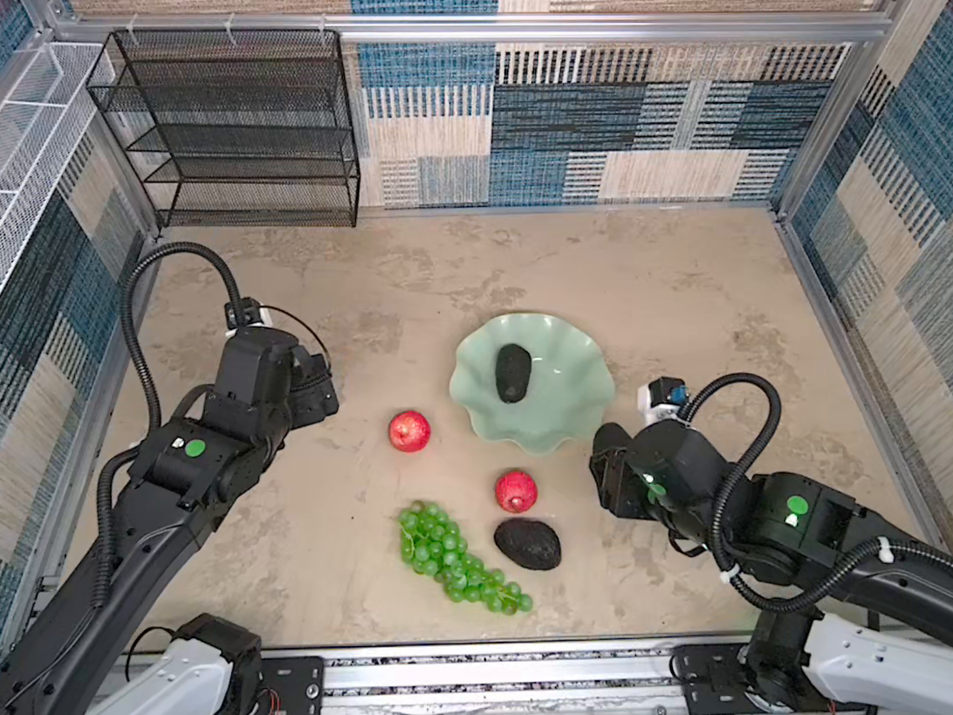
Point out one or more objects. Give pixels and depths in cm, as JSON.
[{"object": "green fake grape bunch", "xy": [432, 545], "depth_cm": 81.1}, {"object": "red fake apple", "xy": [517, 491], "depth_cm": 84.4}]
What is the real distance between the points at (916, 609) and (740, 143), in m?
0.860
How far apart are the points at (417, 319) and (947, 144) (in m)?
0.778
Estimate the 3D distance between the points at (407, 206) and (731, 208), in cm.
62.3
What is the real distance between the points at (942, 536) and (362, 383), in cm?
83.7
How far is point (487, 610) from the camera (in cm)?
79.7
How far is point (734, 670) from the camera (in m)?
0.755
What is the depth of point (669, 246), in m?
1.194
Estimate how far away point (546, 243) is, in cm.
118.9
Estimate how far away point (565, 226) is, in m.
1.230
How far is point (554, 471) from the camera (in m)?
0.875
